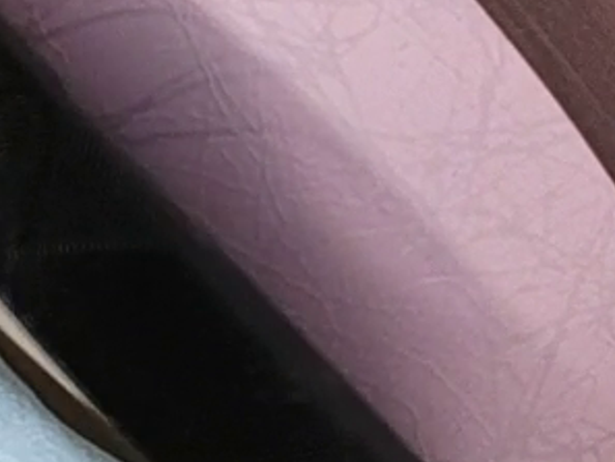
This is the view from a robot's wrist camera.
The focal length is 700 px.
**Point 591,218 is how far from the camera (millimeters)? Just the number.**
99

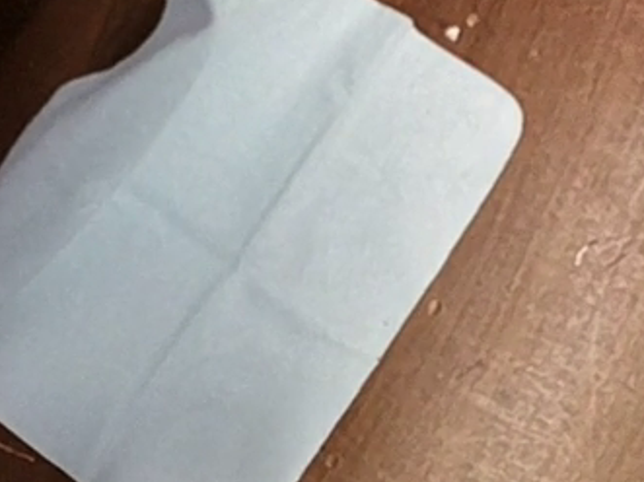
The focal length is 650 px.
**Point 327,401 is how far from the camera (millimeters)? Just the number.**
147

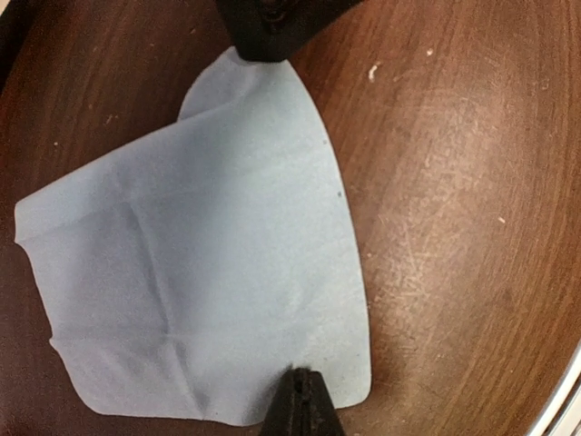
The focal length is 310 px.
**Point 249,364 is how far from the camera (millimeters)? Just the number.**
99

